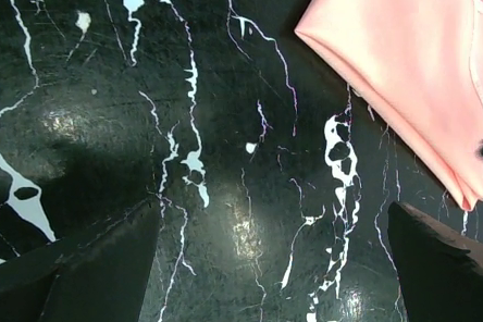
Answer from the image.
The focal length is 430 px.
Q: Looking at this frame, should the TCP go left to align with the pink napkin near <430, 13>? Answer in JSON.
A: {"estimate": false}
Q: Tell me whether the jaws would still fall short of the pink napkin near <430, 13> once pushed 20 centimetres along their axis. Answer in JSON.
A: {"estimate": false}
